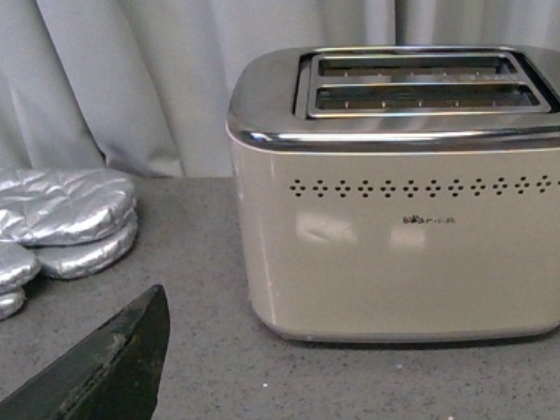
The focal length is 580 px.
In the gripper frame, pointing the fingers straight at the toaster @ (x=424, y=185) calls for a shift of 1.4 inches right and 4.3 inches down.
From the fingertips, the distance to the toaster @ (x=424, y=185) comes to 9.7 inches.
